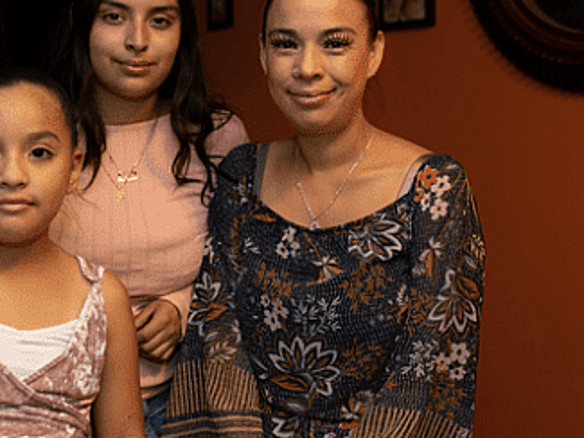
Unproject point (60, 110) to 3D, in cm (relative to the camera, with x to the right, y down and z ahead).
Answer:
(-32, -15, 125)

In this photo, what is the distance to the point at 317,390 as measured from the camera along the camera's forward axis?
4.73 feet

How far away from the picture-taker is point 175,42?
1.62 meters

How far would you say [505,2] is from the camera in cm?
286

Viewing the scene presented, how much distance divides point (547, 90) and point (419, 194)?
1571mm

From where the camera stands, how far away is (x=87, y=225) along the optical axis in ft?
5.27

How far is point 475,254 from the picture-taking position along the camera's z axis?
1441 mm

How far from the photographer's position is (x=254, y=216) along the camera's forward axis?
1533mm

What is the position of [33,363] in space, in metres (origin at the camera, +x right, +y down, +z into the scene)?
(-0.35, 0.20, 1.24)

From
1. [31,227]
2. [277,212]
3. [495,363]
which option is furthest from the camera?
[495,363]

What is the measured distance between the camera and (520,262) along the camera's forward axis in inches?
117

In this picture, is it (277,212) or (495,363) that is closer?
(277,212)

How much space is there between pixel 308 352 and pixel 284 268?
0.47ft

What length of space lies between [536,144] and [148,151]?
1.61 m

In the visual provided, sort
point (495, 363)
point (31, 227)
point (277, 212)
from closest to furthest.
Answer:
point (31, 227) → point (277, 212) → point (495, 363)

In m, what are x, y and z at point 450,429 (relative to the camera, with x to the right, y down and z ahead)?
(0.24, 0.31, 1.37)

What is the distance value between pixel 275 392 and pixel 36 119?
59cm

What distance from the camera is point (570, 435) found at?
2847 millimetres

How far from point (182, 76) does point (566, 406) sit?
5.85ft

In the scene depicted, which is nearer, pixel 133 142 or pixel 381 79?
pixel 133 142

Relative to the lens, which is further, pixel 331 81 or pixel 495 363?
pixel 495 363

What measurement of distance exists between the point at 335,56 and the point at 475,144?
5.77 feet

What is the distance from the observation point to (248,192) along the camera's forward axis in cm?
156
